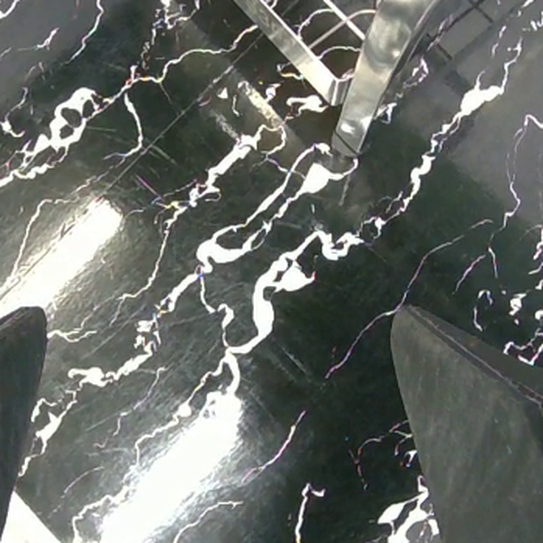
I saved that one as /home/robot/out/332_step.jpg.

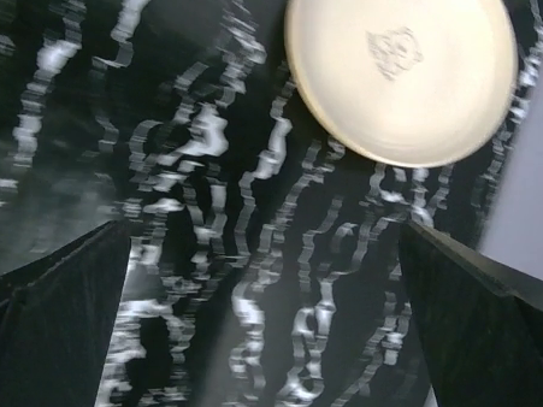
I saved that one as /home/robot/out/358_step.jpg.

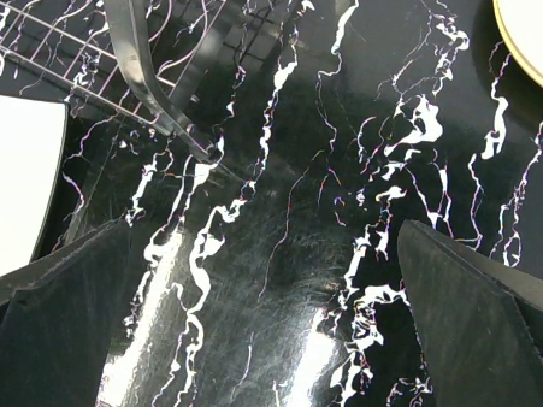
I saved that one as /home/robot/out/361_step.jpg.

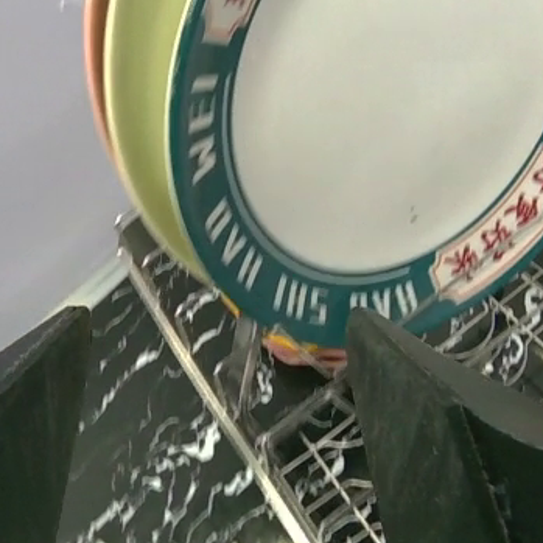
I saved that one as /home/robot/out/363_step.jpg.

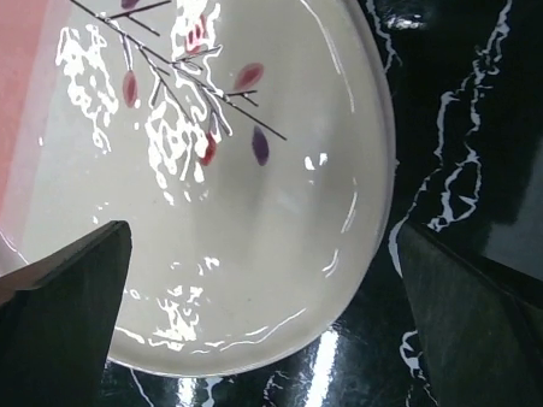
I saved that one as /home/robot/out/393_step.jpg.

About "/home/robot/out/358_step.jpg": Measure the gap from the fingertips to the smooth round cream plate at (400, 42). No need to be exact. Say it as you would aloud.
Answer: thirty centimetres
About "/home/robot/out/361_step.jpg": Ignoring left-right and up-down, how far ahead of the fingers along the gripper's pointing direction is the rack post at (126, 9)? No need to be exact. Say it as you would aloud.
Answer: thirteen centimetres
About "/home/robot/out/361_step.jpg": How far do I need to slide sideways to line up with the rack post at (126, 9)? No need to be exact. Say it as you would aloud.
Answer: seven centimetres to the left
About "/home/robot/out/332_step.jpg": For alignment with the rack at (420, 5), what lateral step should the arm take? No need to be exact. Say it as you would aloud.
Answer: seven centimetres to the right
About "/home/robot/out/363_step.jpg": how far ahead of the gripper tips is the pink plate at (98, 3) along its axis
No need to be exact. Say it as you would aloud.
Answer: nine centimetres
